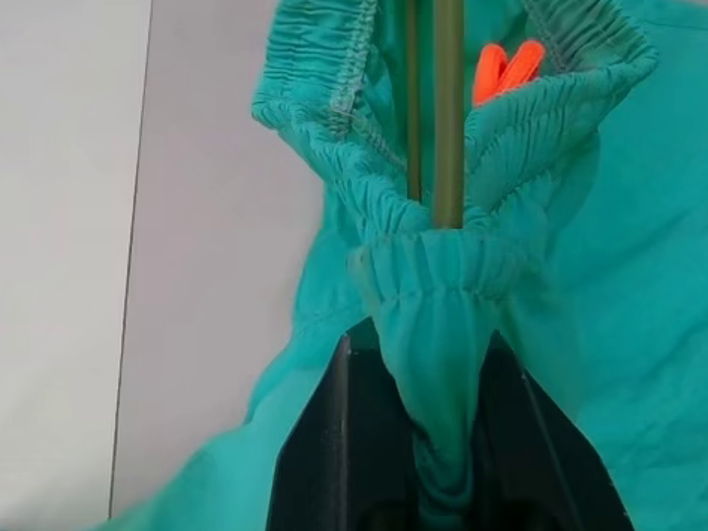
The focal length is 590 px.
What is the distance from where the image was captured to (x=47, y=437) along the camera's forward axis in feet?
0.911

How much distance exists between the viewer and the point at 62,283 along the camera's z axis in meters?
0.310

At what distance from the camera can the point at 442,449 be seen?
6.3 centimetres

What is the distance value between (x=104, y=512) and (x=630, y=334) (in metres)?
0.234

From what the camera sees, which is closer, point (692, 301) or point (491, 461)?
point (491, 461)

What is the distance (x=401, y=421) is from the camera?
0.203 feet

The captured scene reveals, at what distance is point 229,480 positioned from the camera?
0.227 meters

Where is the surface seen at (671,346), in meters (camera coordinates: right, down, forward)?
(0.113, 0.029, 0.207)

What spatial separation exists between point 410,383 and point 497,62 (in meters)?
0.093

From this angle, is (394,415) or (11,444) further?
(11,444)

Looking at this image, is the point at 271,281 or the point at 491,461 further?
the point at 271,281

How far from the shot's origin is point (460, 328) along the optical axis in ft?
0.212

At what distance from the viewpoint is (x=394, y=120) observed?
0.136m

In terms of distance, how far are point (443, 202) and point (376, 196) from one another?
1.8cm

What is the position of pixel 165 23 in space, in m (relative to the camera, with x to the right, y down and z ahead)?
(-0.116, -0.149, 0.369)

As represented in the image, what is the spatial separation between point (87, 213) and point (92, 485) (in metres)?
0.146

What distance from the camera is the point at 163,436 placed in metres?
0.259

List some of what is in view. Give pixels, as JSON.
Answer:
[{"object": "wire hanger", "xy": [449, 86]}]
